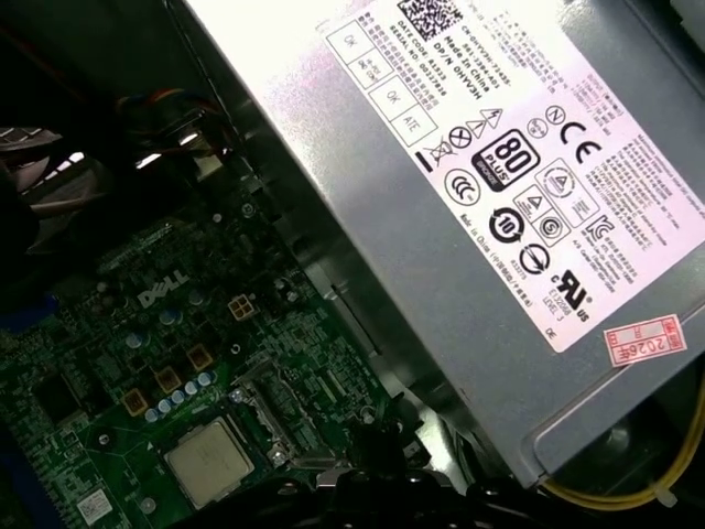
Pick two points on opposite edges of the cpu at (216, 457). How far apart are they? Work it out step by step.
Real size ≈ 3.3 cm
Endpoints: (179, 482), (239, 442)
Size in the image = √((239 − 179)² + (482 − 442)²) = 72 px
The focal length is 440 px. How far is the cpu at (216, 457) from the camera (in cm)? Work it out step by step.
Depth = focal length × real size / size in the image = 440 × 3.3 / 72 = 20.2 cm
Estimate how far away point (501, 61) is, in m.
0.087
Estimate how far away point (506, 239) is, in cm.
8.3
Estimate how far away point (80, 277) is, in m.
0.212
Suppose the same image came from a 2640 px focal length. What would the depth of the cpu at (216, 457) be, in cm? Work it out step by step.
Depth = focal length × real size / size in the image = 2640 × 3.3 / 72 = 121.0 cm
